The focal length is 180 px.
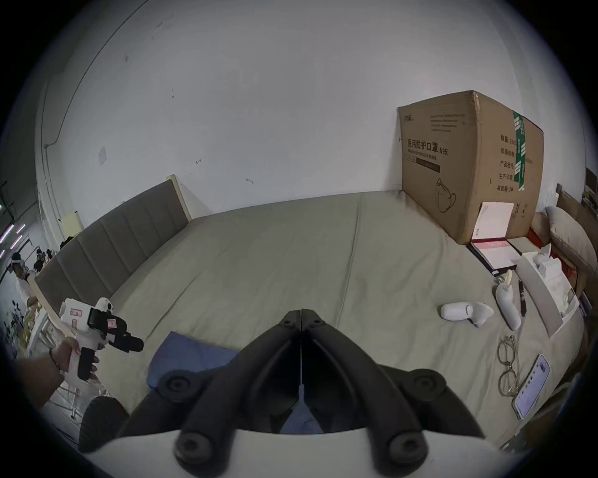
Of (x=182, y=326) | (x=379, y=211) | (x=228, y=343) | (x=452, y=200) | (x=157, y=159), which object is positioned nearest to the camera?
(x=228, y=343)

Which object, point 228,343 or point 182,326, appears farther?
point 182,326

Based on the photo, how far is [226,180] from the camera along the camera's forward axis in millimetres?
1054

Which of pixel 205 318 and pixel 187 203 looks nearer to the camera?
pixel 205 318

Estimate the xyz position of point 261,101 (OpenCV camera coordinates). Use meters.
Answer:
(-0.211, -0.771, 0.778)

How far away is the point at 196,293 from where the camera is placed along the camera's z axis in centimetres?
47.7

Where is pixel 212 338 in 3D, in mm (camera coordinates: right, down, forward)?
(-198, 228, 333)

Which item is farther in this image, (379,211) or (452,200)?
(379,211)

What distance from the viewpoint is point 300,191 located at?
1043 mm

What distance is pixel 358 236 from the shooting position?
0.584 meters

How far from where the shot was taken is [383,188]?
3.156 feet

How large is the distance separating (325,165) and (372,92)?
0.519 m

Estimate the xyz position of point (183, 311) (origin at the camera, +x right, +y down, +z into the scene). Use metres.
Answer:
(-0.334, 0.209, 0.414)

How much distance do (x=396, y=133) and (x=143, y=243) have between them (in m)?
1.585

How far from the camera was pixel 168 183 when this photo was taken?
1.000 m

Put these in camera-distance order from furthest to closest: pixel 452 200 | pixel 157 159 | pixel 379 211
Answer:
pixel 157 159 → pixel 379 211 → pixel 452 200

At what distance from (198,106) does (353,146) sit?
3.289 ft

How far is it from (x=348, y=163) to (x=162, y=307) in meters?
1.091

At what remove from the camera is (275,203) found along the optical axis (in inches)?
41.41

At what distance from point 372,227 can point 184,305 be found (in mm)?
687

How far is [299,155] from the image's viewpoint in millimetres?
930

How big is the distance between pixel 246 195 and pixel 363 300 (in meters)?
0.973

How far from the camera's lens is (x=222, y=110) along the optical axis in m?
0.810
